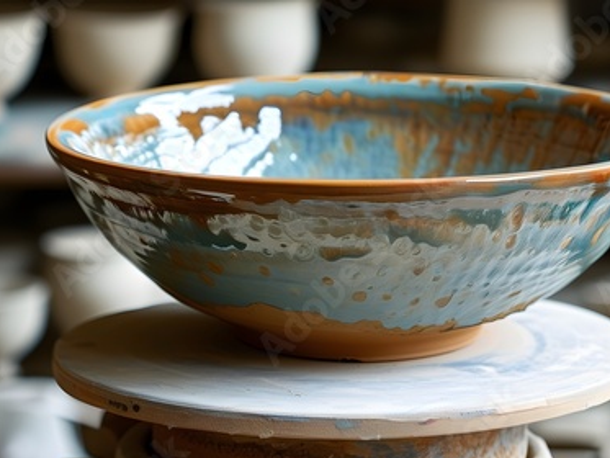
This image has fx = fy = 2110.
Any idea how wide the white ceramic pot near 92,277 is? Tell me briefly.
Maybe 11.5 cm.
Depth estimate for the ceramic bowl near 362,197, please. Tell me briefly.
87.5 cm.
What's the depth of the bowl rim near 383,185 in this frame? Tell me briefly.
Roughly 87.3 cm.
